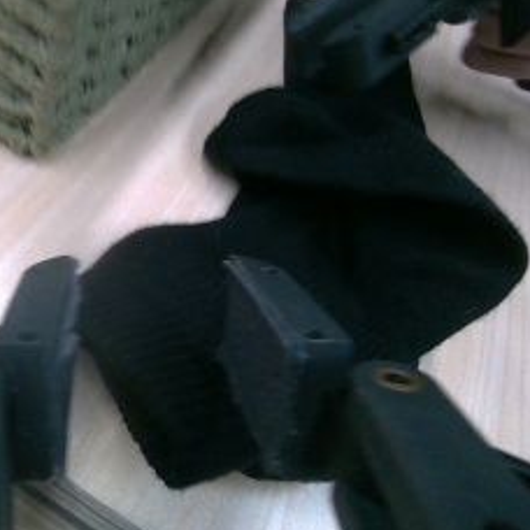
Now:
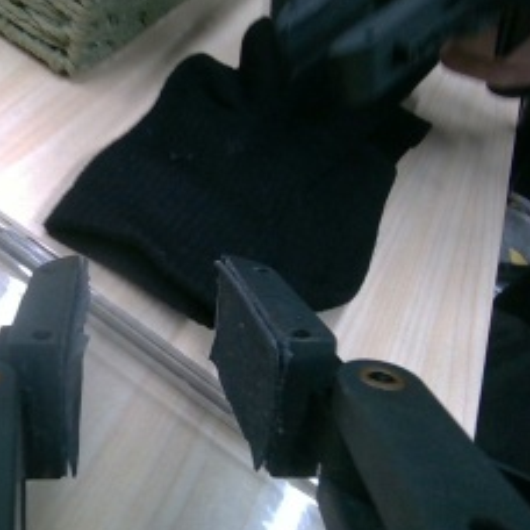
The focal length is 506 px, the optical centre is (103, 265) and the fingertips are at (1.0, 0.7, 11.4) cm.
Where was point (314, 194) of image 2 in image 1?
[358, 277]
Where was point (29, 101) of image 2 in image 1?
out of view
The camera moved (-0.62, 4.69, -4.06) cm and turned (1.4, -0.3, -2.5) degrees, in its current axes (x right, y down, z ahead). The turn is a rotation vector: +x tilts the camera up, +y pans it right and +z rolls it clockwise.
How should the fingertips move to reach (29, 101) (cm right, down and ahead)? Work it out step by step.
In image 1: out of view, so can't triangulate
Depth ≈ 20.5 cm
Right of the camera = (x - centre x) × depth / focal length = (29 - 103) × 20.5 / 506 = -3.0 cm
Down from the camera = (y - centre y) × depth / focal length = (101 - 265) × 20.5 / 506 = -6.6 cm
From the fingertips = (right, down, depth) - fingertips = (-3.0, -6.6, 20.5) - (1.0, 0.7, 11.4) = (-4.0, -7.3, 9.1) cm
Between the fingers? no
